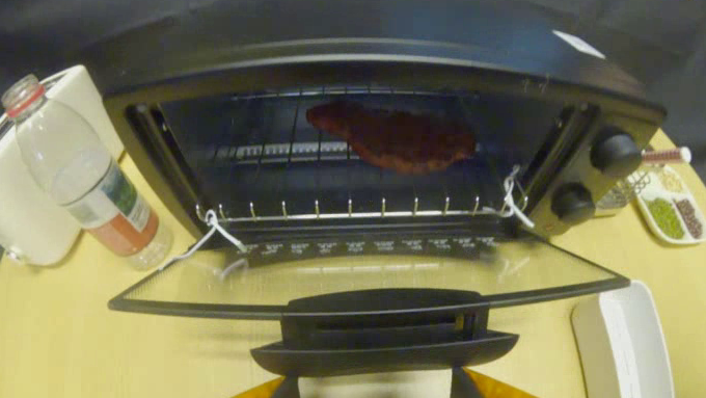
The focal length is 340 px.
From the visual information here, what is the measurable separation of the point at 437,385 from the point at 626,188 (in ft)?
1.063

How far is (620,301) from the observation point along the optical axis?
0.215m

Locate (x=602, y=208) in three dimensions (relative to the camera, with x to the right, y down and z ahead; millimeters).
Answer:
(261, 3, 278)

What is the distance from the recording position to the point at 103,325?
211mm

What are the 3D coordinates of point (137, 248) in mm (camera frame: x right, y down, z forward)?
(-181, 42, 233)

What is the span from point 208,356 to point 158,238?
0.402ft

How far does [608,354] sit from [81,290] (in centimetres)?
46.2

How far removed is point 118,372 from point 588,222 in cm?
46.4

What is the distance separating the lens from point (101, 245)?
26.3 centimetres

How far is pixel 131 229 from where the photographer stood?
0.221 metres

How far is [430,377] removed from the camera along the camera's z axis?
19.2cm

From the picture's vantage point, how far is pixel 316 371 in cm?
11.6

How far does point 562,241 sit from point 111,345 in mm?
419

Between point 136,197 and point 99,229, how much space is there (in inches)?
1.68

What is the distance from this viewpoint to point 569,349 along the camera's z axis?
0.654 feet

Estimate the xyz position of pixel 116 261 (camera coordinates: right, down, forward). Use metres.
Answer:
(-0.226, 0.059, 0.253)

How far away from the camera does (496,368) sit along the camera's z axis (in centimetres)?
19.4

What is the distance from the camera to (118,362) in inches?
7.53
